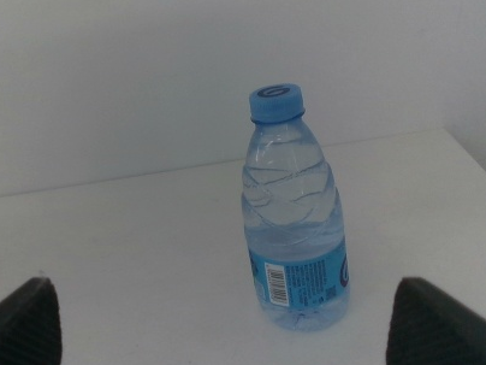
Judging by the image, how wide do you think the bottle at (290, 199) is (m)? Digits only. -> 0.060
